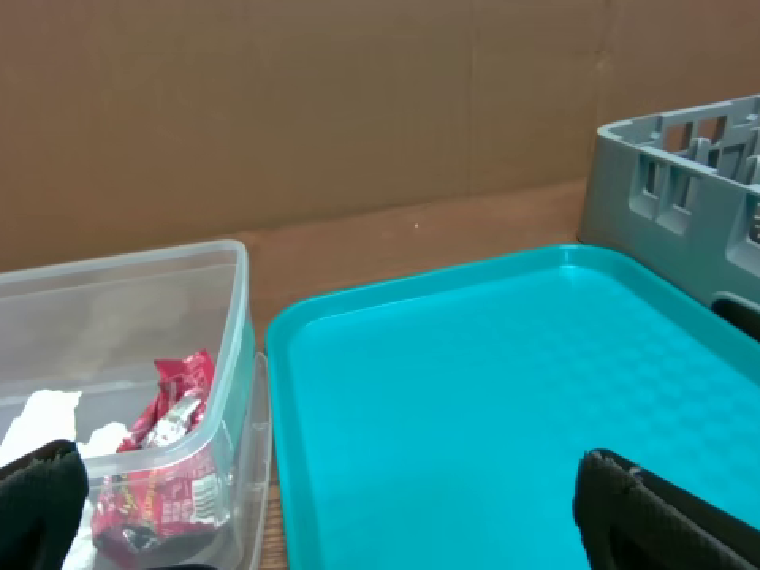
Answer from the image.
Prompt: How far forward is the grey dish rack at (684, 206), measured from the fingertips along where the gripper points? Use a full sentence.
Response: The approach depth from the fingertips to the grey dish rack at (684, 206) is about 11.1 inches.

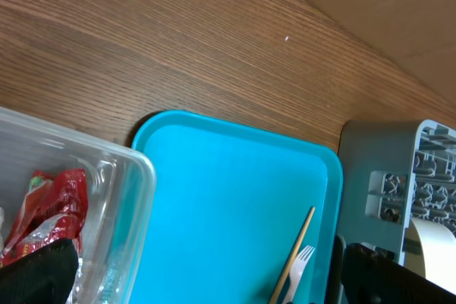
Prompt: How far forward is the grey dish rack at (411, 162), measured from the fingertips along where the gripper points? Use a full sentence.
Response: The approach depth from the fingertips to the grey dish rack at (411, 162) is about 8.8 inches.

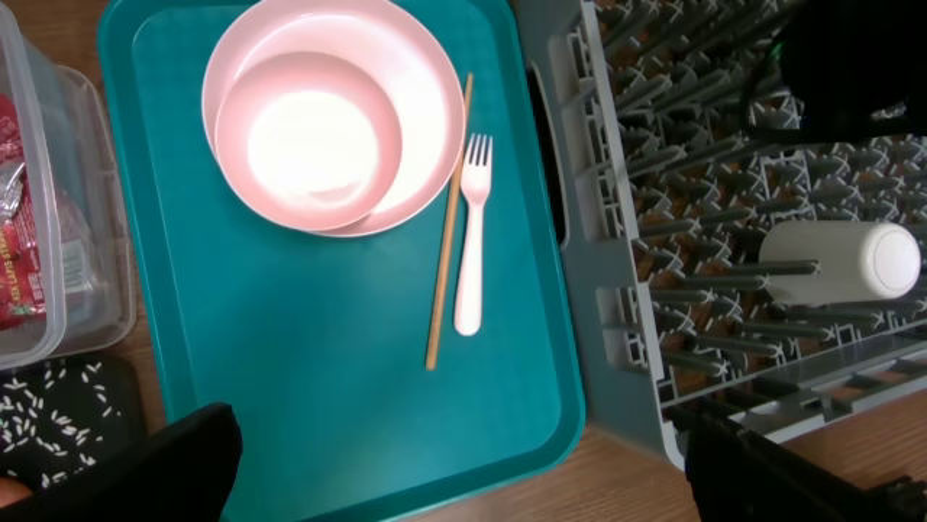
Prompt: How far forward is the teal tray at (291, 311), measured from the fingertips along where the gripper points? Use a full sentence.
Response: The approach depth from the fingertips to the teal tray at (291, 311) is about 8.8 inches.

